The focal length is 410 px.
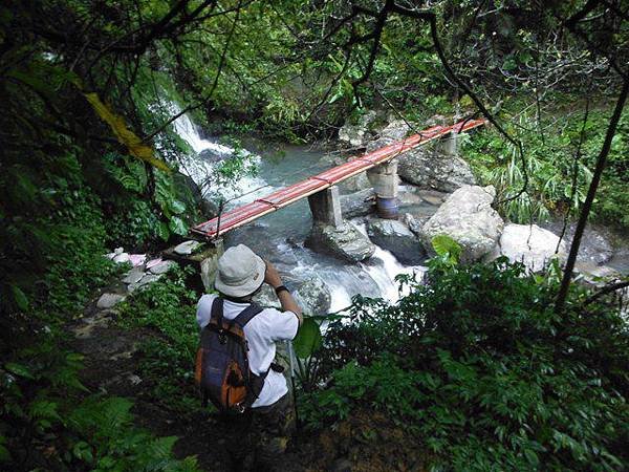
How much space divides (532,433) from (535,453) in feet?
0.60

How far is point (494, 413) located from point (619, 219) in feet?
32.7

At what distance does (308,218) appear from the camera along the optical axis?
35.1ft

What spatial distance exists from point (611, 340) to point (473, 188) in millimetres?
7594

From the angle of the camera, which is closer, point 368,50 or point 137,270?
point 368,50

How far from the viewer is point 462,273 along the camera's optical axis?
3.77 meters

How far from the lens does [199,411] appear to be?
345 cm

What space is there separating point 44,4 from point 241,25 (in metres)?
3.01

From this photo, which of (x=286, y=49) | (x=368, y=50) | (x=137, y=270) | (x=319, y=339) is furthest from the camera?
(x=137, y=270)

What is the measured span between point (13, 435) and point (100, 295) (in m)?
4.23

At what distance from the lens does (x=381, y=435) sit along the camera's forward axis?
2592mm

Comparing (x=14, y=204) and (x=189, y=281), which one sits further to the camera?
(x=189, y=281)

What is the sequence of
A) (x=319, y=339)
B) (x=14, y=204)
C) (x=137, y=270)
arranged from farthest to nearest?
(x=137, y=270) > (x=319, y=339) > (x=14, y=204)

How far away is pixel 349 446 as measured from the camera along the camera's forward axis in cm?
260

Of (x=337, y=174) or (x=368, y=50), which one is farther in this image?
(x=337, y=174)

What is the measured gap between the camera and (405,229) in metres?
9.78

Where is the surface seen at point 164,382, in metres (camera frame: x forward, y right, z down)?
(3.94, -1.44, 1.40)

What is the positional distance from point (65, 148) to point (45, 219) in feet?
4.59

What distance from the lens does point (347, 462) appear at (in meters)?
2.52

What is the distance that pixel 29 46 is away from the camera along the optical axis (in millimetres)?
1833

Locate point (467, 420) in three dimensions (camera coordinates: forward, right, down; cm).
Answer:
(257, 95, 115)

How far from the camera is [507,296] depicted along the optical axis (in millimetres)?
3523

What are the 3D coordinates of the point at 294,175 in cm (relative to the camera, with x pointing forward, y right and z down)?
(1228, -61, -180)
